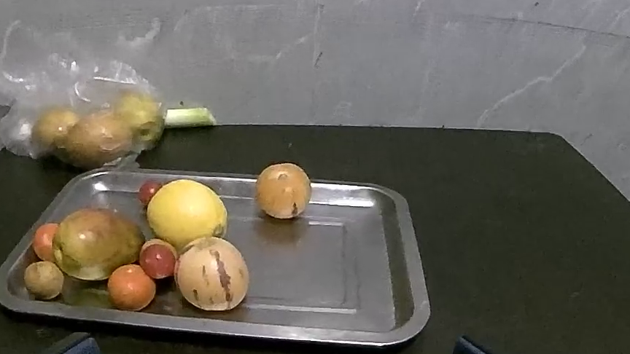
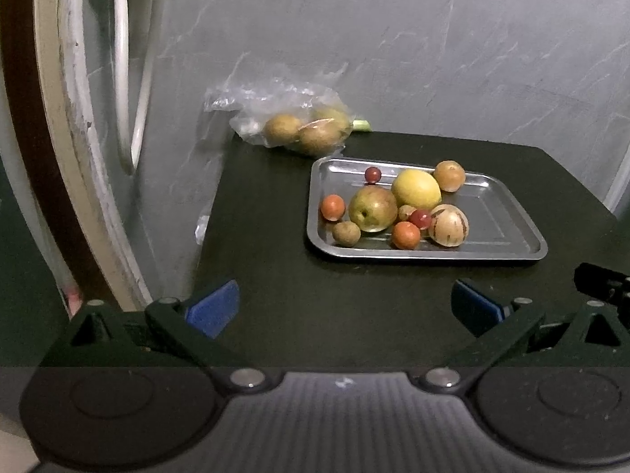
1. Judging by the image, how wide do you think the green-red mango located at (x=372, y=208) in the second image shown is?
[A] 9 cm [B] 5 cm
[B] 5 cm
